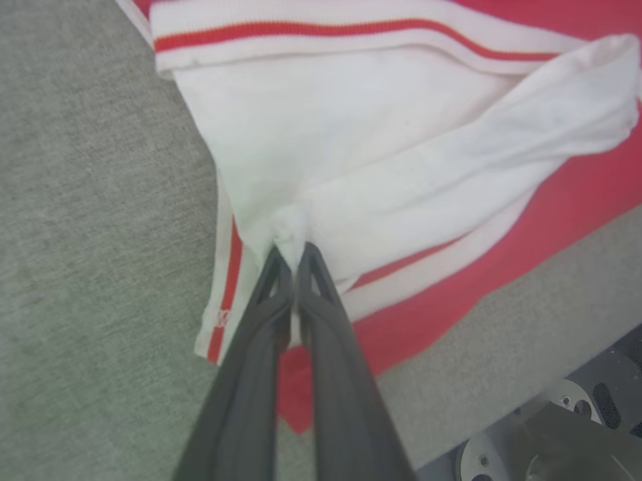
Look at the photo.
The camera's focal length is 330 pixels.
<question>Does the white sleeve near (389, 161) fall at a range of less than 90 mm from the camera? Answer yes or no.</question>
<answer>No</answer>
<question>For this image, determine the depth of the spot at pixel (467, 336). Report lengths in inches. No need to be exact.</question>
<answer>5 in</answer>
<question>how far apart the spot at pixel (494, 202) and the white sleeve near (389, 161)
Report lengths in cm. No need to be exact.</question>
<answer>4 cm</answer>
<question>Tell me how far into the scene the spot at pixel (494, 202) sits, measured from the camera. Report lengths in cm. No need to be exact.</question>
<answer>12 cm</answer>
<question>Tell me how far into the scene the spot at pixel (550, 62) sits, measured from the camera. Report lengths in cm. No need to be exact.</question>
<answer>12 cm</answer>
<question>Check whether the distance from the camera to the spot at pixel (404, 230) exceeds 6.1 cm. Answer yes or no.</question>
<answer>Yes</answer>
